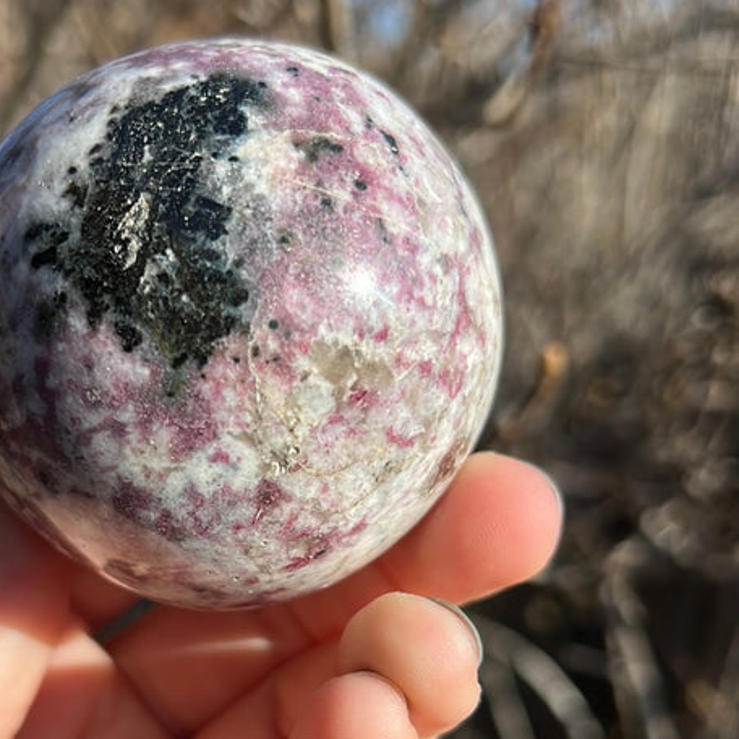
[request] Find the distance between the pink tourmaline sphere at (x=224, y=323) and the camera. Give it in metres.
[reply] 0.183 m.
